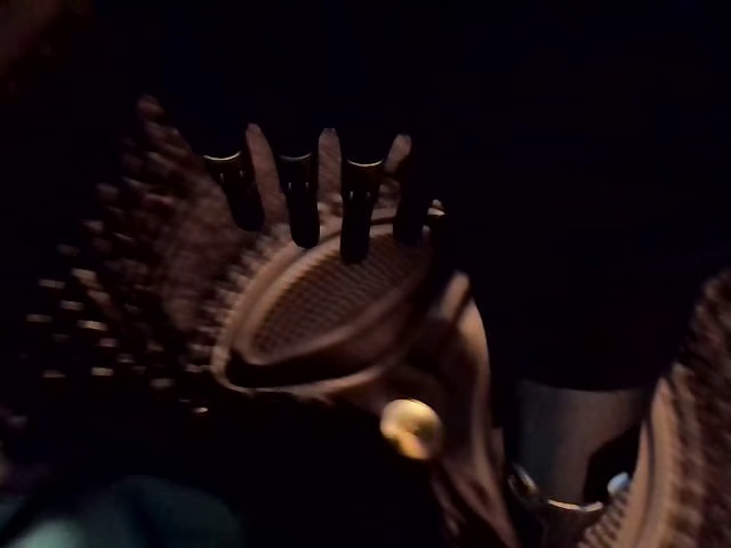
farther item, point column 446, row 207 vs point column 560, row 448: point column 560, row 448
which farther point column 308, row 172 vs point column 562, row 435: point column 308, row 172
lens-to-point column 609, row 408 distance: 8cm
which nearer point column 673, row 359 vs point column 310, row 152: point column 673, row 359
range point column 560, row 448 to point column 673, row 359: 3cm
